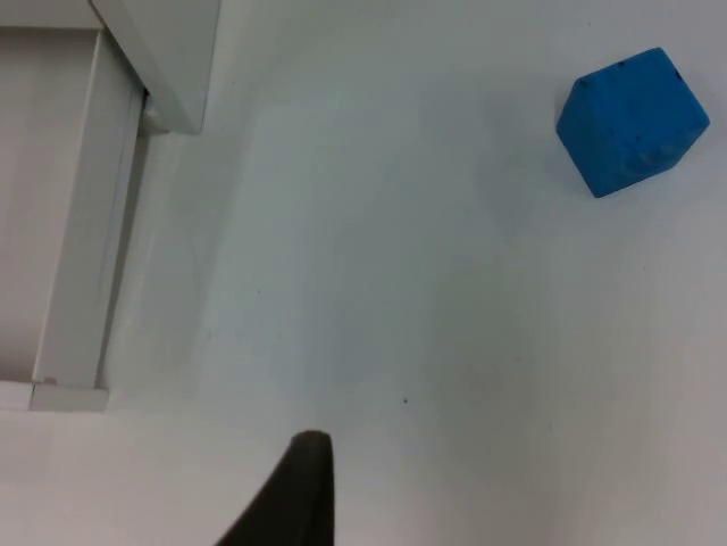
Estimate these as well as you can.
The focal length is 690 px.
1. Distance from camera to point (347, 21): does it exceed 190 millimetres?
yes
2. Need depth of point (159, 206) from the camera. Answer in a sentence.
Point (159, 206) appears at a camera distance of 404 millimetres.
3. What's the distance from my viewpoint to point (474, 41)? Answer in a sentence.
In camera coordinates, point (474, 41) has a depth of 427 millimetres.
4. For this image, determine the depth of point (595, 308). Answer in a sentence.
The depth of point (595, 308) is 370 millimetres.
